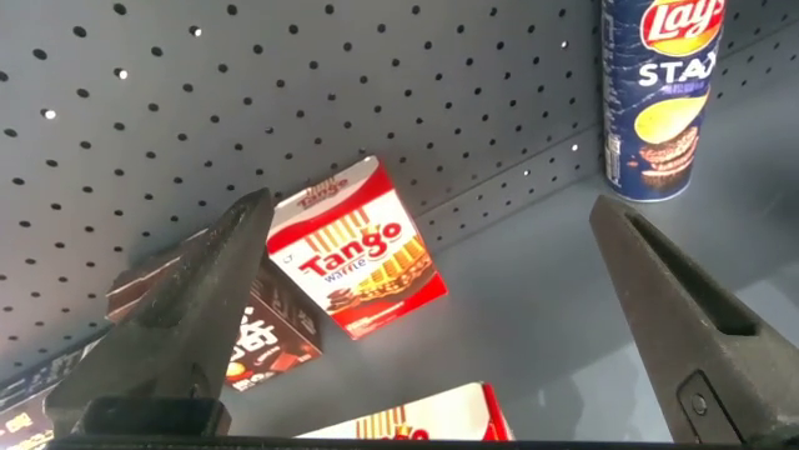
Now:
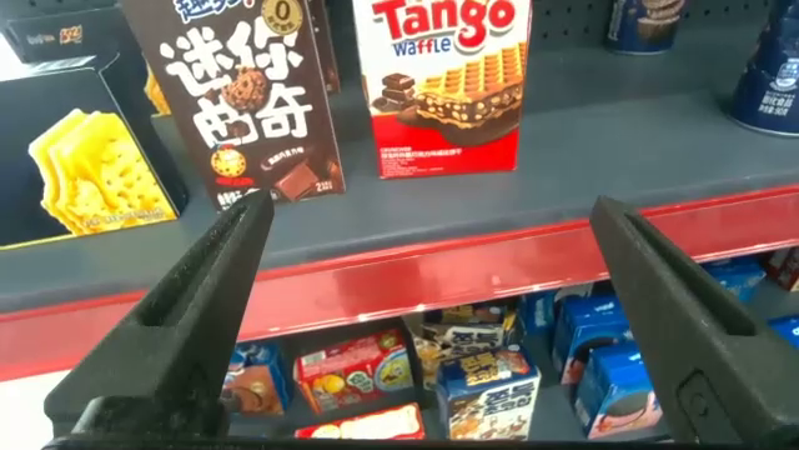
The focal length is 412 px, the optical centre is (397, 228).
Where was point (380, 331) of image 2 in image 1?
out of view
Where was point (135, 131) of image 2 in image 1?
out of view
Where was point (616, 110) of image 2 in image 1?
hidden
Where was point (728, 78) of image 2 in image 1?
[781, 241]
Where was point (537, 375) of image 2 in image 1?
out of view
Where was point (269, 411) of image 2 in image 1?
out of view
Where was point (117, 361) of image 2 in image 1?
on the gripper
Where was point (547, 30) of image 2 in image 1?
[532, 190]
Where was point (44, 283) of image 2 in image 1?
out of view
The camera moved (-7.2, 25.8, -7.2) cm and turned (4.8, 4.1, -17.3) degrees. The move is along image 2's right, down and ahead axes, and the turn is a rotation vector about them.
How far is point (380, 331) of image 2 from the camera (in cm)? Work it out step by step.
Match in image 1: out of view, so can't triangulate
Estimated depth ≈ 60.0 cm
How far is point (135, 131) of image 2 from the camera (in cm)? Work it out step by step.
Match in image 1: out of view, so can't triangulate
Estimated depth ≈ 24.6 cm
